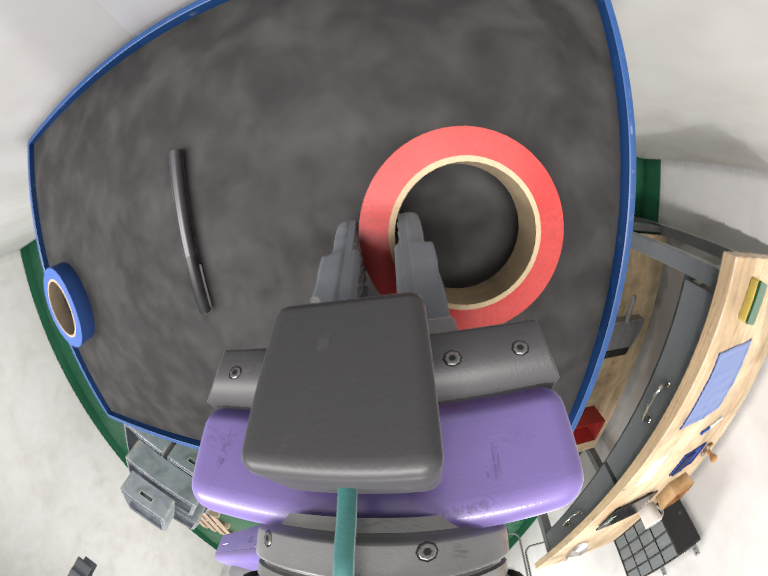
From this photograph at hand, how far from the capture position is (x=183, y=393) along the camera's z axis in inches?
10.06

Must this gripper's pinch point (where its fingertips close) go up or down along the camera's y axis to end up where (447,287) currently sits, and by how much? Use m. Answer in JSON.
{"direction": "down", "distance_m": 0.027}

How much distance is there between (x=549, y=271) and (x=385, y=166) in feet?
0.347

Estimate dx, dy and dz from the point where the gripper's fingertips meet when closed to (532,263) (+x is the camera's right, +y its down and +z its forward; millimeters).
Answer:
(83, 14, -12)

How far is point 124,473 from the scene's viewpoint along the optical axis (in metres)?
2.135

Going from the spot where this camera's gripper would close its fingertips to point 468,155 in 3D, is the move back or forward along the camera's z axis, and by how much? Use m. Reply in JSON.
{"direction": "back", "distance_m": 0.029}

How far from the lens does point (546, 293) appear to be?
0.630ft

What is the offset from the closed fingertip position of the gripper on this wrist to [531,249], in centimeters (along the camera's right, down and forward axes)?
(8.2, 0.6, -1.2)

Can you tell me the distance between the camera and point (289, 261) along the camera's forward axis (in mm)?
193

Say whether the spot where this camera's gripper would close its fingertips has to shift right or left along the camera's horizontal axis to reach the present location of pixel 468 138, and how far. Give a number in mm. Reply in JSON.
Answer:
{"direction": "right", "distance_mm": 42}

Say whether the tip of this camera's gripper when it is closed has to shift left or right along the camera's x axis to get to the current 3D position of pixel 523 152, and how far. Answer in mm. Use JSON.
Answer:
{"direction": "right", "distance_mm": 72}

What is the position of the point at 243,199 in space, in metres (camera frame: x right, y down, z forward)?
(-0.097, -0.061, 0.178)

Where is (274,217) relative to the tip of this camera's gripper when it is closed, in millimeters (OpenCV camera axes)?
(-73, -21, 26)

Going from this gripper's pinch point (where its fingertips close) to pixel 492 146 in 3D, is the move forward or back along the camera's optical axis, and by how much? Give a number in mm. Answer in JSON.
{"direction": "back", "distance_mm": 32}

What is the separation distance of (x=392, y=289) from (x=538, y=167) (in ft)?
0.333

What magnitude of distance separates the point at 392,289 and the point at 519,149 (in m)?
0.100

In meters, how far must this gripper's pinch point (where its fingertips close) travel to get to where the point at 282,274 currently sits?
0.084

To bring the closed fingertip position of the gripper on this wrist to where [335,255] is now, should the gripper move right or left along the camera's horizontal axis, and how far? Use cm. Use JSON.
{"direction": "left", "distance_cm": 2.0}

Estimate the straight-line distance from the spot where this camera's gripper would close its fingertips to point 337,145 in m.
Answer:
0.068

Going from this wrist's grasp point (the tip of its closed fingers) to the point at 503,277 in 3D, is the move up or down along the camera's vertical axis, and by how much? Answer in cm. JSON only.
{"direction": "down", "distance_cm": 2.1}
